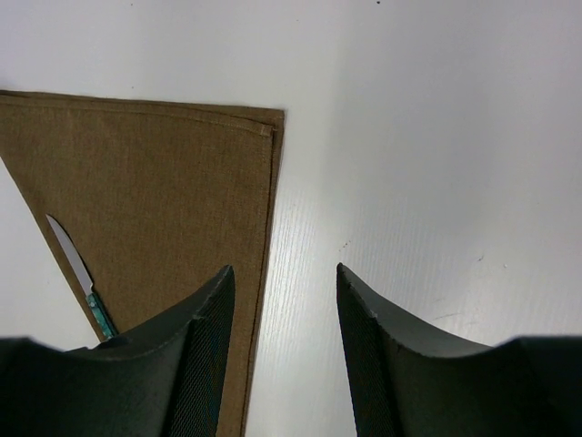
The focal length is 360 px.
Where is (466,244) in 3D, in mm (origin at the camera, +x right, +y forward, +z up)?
(138, 275, -19)

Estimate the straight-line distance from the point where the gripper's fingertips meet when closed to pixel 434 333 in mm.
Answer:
77

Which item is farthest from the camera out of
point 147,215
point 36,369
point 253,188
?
point 147,215

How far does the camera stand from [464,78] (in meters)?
0.267

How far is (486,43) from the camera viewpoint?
26.0 cm

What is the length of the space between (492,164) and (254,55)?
0.737 ft

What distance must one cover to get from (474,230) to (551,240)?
0.051m

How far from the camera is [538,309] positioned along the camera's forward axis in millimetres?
260

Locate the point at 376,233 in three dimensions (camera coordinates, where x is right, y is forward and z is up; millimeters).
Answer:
(73, 300, -12)

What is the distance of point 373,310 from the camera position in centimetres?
9.6

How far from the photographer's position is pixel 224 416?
0.370 metres

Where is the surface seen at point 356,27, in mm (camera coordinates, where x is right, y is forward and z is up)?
(56, 294, 159)

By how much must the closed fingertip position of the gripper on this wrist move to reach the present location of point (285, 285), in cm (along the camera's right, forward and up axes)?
(-0.1, 18.5, -4.1)

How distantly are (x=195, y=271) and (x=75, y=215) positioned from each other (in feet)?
0.594

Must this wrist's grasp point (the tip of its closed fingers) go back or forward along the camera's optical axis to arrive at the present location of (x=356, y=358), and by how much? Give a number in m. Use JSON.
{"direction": "back", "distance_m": 0.041}

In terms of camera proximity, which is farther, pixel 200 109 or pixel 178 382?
pixel 200 109

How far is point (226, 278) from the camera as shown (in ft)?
0.444

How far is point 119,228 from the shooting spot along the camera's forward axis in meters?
0.404

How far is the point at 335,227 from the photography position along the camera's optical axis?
312 millimetres

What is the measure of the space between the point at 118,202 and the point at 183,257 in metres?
0.105

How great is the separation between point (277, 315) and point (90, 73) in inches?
13.58

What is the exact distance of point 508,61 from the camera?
0.841 feet

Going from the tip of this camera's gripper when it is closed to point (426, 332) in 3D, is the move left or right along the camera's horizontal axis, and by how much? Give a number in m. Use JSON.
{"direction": "right", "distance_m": 0.034}

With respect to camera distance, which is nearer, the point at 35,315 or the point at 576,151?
the point at 576,151

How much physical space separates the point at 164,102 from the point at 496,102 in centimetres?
30.5

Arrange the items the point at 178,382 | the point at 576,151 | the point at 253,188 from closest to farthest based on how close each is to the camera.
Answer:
the point at 178,382
the point at 576,151
the point at 253,188
